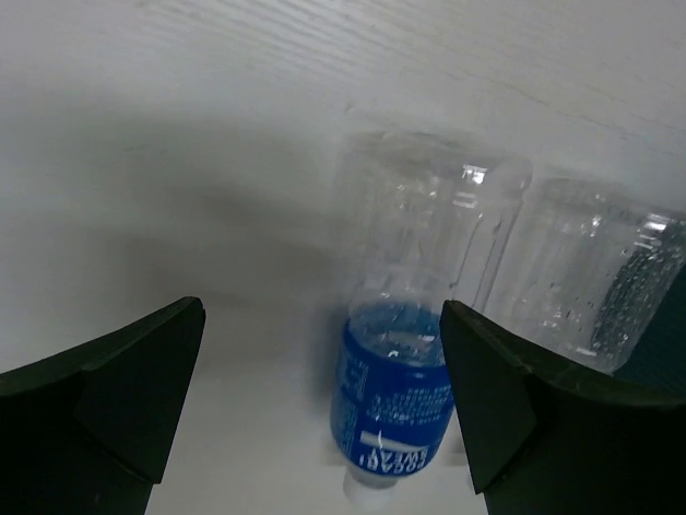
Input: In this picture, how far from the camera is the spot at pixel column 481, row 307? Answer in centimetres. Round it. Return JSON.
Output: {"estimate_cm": 26}
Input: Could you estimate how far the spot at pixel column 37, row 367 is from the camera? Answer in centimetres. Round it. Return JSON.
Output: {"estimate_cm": 8}
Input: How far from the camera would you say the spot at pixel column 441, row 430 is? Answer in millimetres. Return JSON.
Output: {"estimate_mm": 216}
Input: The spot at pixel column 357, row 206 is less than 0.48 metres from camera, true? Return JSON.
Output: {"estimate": true}
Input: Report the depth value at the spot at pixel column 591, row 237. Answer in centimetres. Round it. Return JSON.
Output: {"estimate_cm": 26}
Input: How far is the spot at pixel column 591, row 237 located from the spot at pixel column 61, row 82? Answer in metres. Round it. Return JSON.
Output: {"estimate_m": 0.28}
